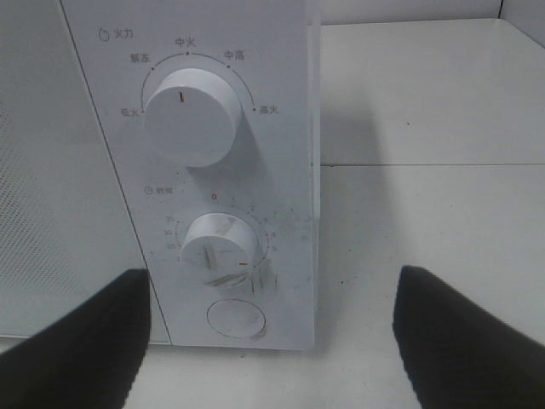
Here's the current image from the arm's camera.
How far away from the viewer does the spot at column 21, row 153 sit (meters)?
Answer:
0.205 meters
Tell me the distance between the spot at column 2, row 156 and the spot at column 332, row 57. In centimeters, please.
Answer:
68.9 centimeters
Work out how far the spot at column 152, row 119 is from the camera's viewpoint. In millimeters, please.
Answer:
167 millimeters
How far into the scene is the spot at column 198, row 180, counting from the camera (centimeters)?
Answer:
20.2 centimeters
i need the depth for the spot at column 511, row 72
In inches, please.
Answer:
27.2 inches
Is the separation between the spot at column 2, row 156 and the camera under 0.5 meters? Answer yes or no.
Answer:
yes
